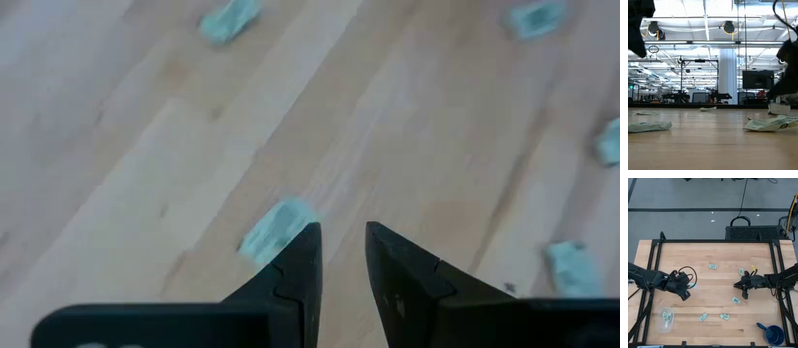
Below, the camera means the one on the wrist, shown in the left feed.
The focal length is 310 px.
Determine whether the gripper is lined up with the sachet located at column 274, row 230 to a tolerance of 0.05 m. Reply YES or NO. NO.
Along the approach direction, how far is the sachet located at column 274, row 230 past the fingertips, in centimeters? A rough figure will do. Approx. 11 cm.
